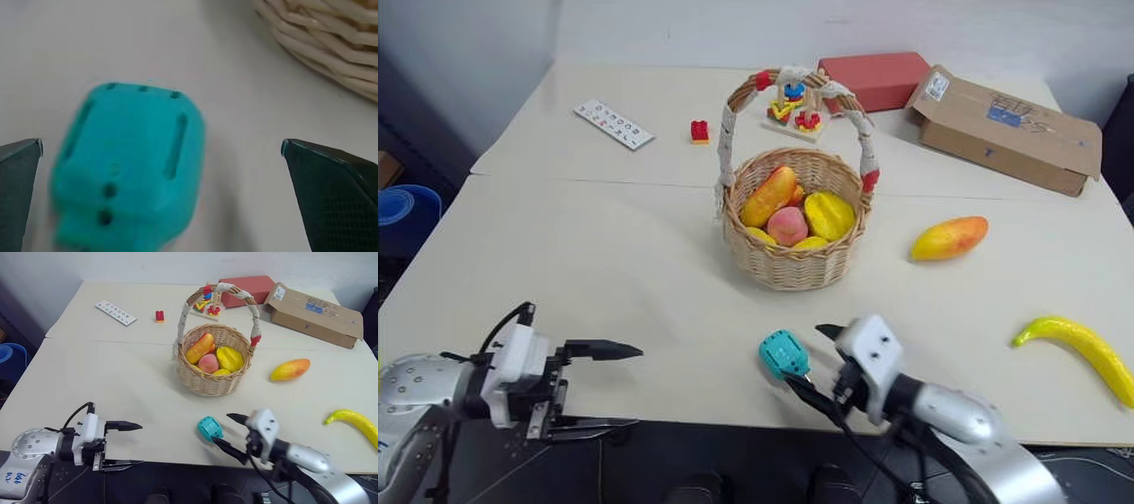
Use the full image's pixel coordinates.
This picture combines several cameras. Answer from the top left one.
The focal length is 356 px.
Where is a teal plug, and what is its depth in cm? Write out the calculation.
Position in the image: (130, 170)
Endpoints: (51, 192), (196, 202)
Size in pixels = √((196 − 51)² + (202 − 192)²) = 145 px
Physical size ≈ 4.7 cm
Depth = focal length × physical size / size in pixels = 356 × 4.7 / 145 = 11.5 cm
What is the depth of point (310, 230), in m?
0.086
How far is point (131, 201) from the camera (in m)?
0.105
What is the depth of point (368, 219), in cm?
6.5
